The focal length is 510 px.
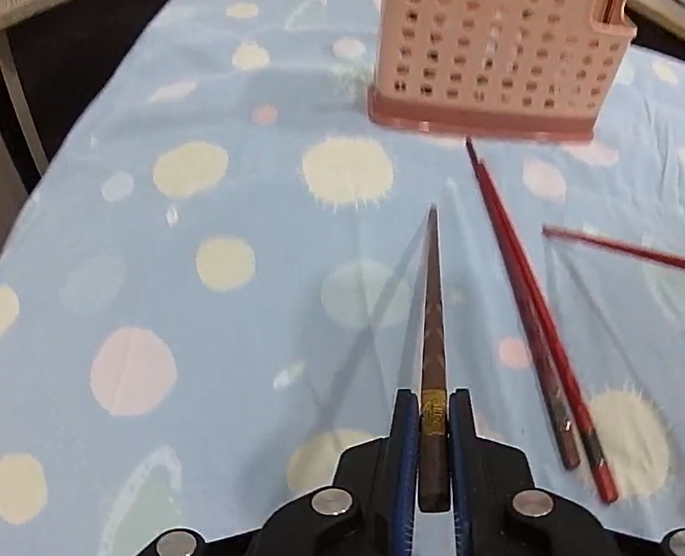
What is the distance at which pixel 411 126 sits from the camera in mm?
365

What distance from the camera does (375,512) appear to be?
7.6 centimetres

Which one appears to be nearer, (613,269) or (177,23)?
(613,269)

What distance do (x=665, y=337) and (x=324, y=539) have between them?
0.906ft

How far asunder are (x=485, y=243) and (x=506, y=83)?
0.129m

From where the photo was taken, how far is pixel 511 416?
23.5 cm

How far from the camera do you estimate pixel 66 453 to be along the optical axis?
20.7 cm

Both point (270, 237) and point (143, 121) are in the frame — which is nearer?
point (270, 237)

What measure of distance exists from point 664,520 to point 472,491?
20.0cm

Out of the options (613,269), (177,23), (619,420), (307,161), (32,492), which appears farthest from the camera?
(177,23)

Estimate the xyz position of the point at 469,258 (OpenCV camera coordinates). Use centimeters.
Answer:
(7.5, -1.1, 29.4)

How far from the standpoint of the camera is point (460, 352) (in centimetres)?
25.7

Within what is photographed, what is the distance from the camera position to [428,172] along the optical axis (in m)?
0.339

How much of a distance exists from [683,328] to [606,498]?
13.2 centimetres

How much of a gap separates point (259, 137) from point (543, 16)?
21.3 centimetres

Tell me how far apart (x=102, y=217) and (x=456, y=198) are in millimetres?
232

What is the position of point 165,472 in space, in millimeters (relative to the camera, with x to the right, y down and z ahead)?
(-83, 86, 210)

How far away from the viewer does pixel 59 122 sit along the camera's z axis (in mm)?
590

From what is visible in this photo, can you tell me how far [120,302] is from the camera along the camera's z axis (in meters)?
0.263

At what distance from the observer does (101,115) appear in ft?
1.185

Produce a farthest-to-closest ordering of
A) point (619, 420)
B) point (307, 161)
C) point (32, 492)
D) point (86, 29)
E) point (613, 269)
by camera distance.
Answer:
point (86, 29) > point (307, 161) > point (613, 269) > point (619, 420) > point (32, 492)

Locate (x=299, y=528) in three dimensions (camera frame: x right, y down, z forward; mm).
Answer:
(-8, 37, 69)

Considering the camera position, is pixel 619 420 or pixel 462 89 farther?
pixel 462 89
